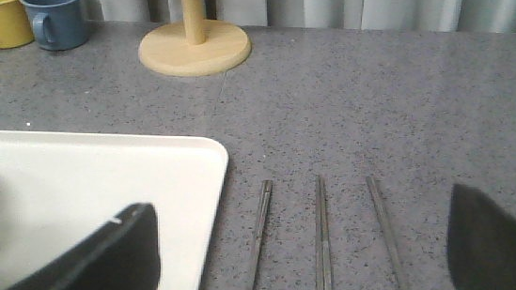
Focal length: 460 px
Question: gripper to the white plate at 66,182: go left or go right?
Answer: Left.

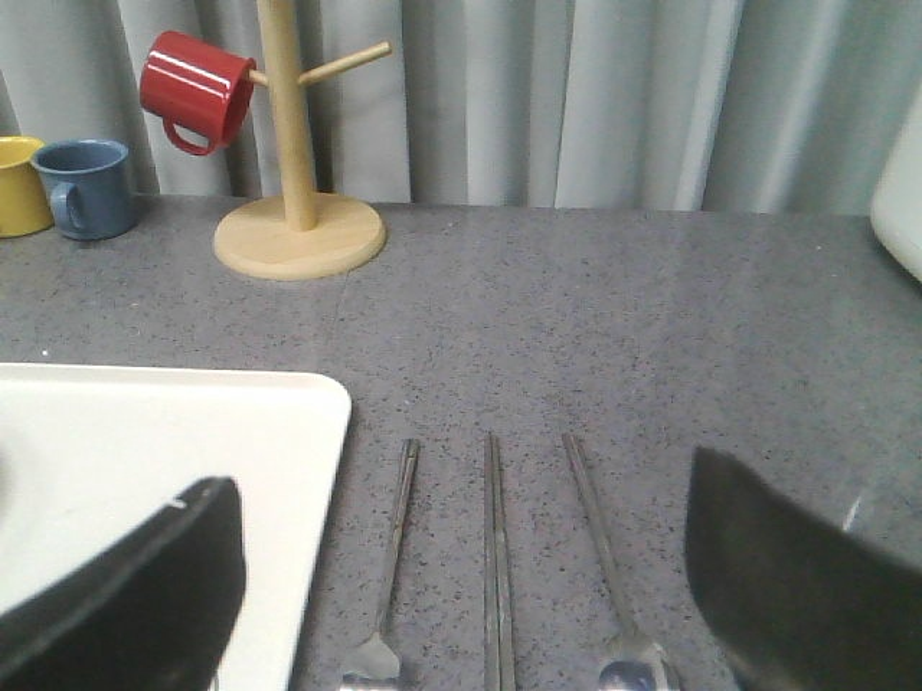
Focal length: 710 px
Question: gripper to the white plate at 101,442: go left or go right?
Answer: Left.

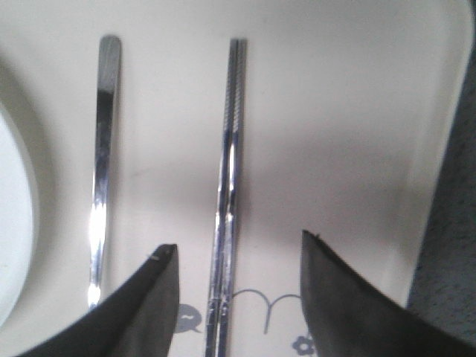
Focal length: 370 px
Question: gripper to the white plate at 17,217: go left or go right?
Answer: Left.

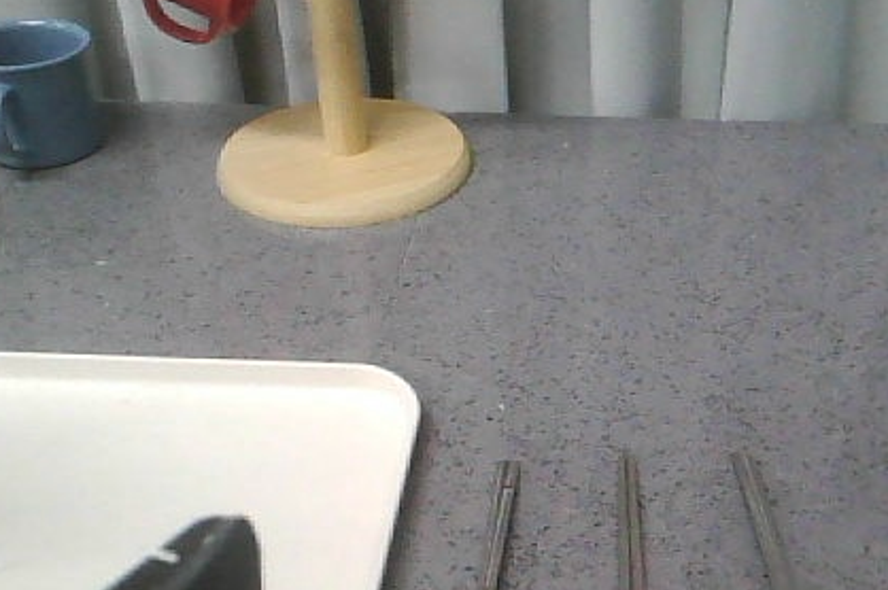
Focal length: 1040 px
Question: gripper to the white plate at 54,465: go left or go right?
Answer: Left.

